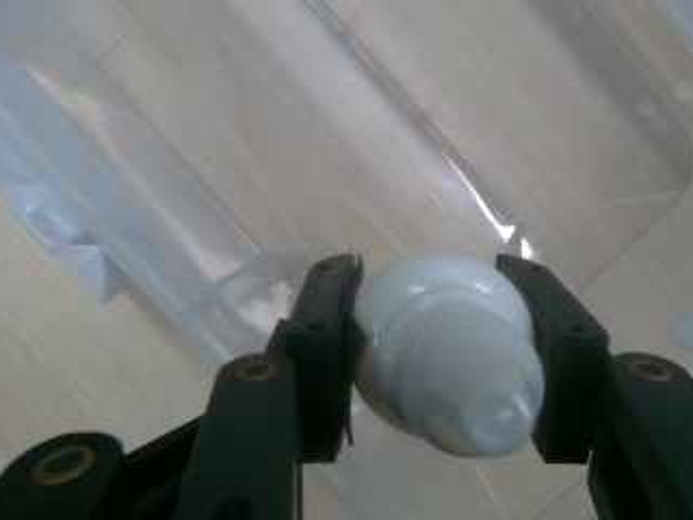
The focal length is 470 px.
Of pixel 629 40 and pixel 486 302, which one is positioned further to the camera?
pixel 629 40

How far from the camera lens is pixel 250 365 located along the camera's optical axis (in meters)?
0.07

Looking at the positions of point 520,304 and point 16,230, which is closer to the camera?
point 520,304

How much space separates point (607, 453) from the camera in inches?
2.66

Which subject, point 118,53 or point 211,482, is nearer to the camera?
point 211,482

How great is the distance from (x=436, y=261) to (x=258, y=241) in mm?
133

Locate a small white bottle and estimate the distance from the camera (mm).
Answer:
[442, 347], 70 mm

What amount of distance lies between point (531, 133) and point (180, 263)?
165 millimetres

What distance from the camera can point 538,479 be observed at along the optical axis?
21.1cm

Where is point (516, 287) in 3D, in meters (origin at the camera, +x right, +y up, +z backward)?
(0.035, -0.006, -0.094)

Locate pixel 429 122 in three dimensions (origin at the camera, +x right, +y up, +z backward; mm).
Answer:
(37, 60, -204)

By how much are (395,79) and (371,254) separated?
77mm

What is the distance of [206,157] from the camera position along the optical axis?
209 mm

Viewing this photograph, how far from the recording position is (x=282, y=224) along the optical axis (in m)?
0.21

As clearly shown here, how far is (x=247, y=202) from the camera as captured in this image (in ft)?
0.69

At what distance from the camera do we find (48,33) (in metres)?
0.21

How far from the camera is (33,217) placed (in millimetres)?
114

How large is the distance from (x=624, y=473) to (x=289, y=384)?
50 millimetres
